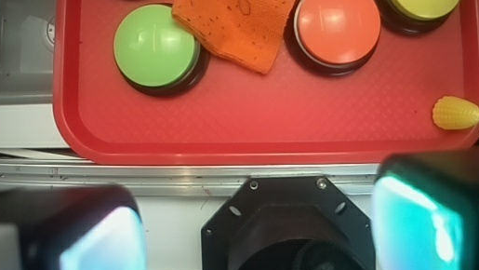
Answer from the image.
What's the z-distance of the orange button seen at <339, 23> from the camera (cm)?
25.6 centimeters.

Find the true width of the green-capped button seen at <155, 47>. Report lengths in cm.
6.1 centimeters.

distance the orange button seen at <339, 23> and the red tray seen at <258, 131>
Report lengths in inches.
4.7 inches.

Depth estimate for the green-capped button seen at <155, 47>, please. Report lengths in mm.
252 millimeters.

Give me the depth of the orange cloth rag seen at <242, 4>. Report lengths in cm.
26.2 centimeters.

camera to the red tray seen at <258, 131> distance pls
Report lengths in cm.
28.7 centimeters.

